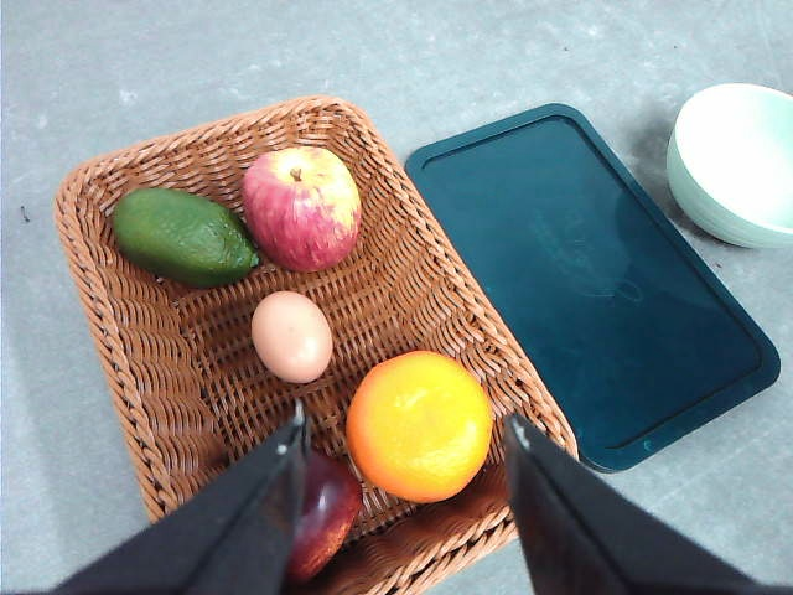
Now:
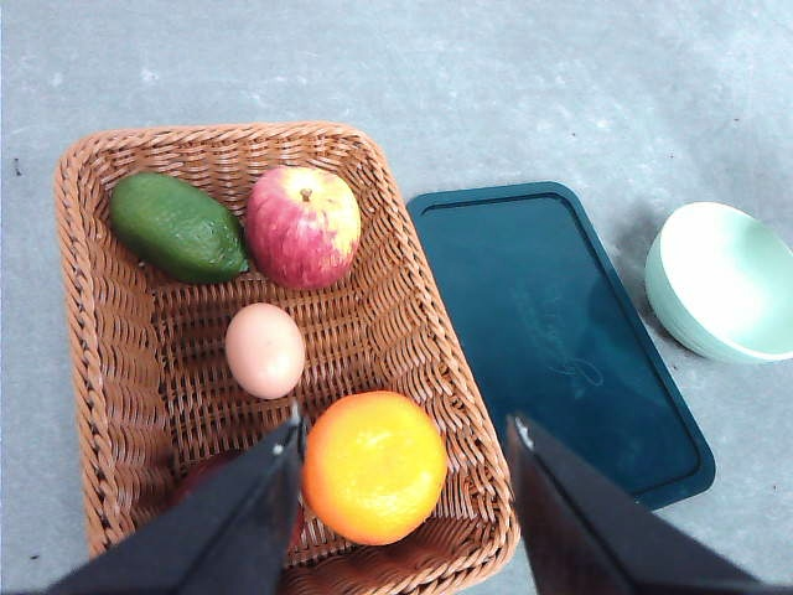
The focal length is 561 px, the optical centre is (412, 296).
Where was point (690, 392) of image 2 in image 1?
[739, 287]
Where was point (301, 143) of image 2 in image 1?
[283, 124]
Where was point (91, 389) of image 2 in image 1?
[131, 408]
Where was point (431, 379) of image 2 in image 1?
[461, 330]
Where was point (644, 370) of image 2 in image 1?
[686, 275]
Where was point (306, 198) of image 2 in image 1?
[297, 178]
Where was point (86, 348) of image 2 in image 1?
[118, 370]
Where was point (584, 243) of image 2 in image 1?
[597, 159]
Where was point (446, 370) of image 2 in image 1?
[473, 317]
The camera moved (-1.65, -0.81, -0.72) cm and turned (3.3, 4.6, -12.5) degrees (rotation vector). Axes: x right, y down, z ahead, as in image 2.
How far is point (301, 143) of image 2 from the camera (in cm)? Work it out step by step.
In image 1: (283, 124)
Lens distortion: small
Corrected for the turn = (283, 124) rotated by (-3.3, -4.6, 12.5) degrees = (275, 127)
Shift in x = 275 - 301 = -26 px
Pixels from centre = 275 - 412 = -137 px
Depth = (focal length * move right - pixels from centre * move ahead) / shift = (561 * (-1.65) - (-137) * (-0.72)) / (-26) = (-925.65 - 98.64) / (-26) = -1024.29 / (-26) = 39.4 cm
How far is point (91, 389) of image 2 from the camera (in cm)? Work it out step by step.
In image 1: (131, 408)
Lens distortion: small
Corrected for the turn = (131, 408) rotated by (-3.3, -4.6, 12.5) degrees = (47, 375)
Shift in x = 47 - 91 = -44 px
Pixels from centre = 47 - 412 = -365 px
Depth = (focal length * move right - pixels from centre * move ahead) / shift = (561 * (-1.65) - (-365) * (-0.72)) / (-44) = (-925.65 - 262.8) / (-44) = -1188.45 / (-44) = 27.0 cm
